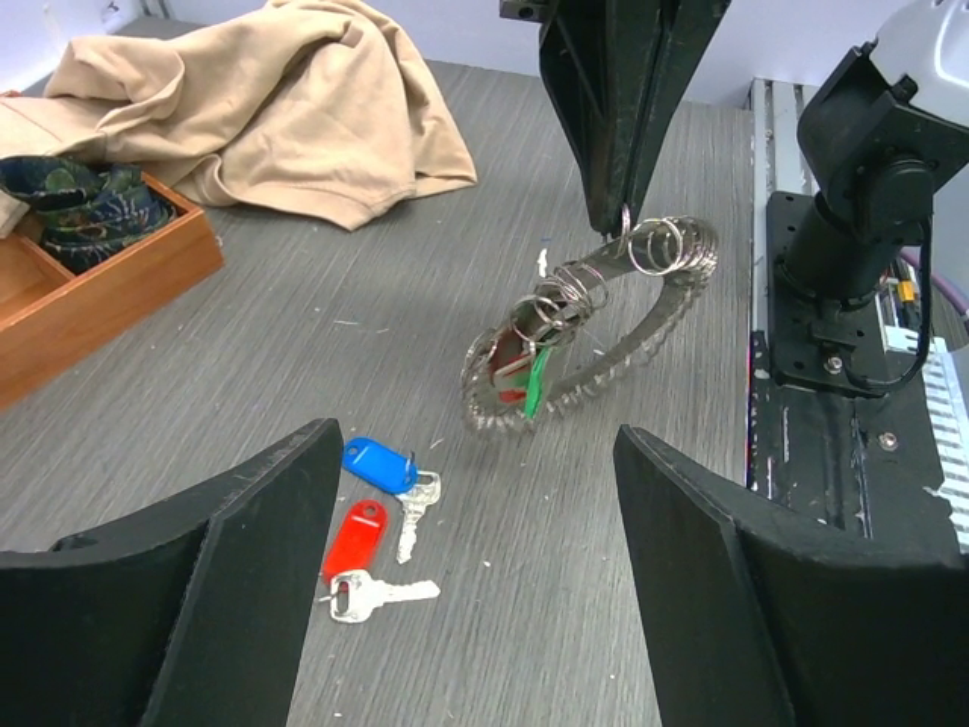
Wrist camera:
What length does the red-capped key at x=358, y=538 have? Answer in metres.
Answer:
0.039 m
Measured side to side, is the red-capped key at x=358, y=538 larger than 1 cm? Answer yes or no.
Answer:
yes
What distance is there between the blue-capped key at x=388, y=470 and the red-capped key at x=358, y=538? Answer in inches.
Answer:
1.6 in
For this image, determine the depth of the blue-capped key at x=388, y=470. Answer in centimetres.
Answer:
33.1 cm
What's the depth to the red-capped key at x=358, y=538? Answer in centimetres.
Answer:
30.8 cm
